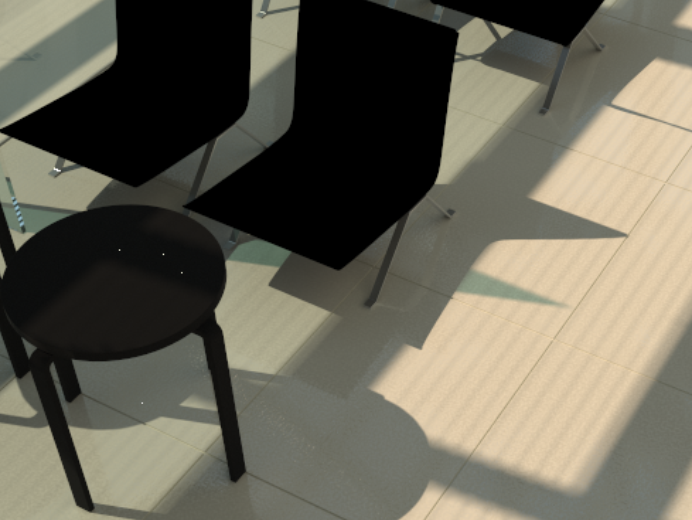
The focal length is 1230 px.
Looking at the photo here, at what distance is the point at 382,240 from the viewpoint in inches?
205

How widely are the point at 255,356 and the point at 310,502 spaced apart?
2.42 feet

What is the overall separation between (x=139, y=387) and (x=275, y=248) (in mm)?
890

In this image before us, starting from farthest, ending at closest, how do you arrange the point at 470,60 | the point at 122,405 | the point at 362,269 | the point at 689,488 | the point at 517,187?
1. the point at 470,60
2. the point at 517,187
3. the point at 362,269
4. the point at 122,405
5. the point at 689,488

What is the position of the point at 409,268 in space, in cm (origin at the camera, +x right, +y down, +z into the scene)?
(26, 4, 507)

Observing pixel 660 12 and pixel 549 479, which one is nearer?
pixel 549 479

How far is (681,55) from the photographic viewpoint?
617 centimetres

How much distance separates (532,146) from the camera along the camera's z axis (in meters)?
5.65

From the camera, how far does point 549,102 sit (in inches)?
230

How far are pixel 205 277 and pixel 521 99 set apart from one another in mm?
2506

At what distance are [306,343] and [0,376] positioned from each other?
1128mm

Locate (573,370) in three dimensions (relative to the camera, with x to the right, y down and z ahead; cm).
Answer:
(86, 42, 461)

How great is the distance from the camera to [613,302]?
4877 millimetres

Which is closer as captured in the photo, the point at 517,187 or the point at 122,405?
the point at 122,405

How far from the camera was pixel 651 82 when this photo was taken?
19.7 feet

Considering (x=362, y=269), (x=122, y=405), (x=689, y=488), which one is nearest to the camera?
(x=689, y=488)

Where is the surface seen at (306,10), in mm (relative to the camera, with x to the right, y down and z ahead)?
(-147, -980, 5080)

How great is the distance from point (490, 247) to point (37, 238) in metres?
1.90

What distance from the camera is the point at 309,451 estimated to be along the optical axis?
14.4 feet

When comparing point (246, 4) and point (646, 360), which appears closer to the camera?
point (646, 360)

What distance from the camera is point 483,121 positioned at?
5.81m

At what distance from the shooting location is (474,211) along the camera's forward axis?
5.33 m

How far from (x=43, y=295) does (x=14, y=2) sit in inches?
83.5
